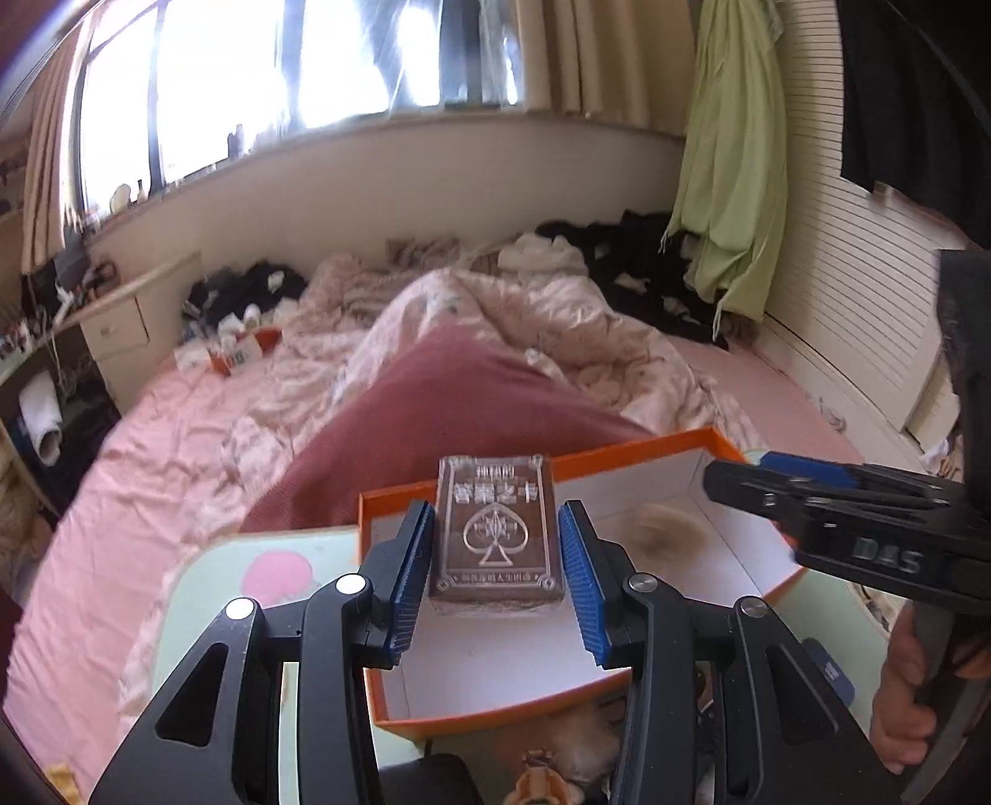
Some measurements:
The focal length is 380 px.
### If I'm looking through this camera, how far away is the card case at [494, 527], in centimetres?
roughly 10.6 cm

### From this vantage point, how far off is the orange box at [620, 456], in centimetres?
roughly 23.1 cm

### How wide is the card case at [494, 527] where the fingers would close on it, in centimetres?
roughly 3.5 cm

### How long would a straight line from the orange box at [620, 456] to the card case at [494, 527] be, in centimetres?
roughly 14.9 cm

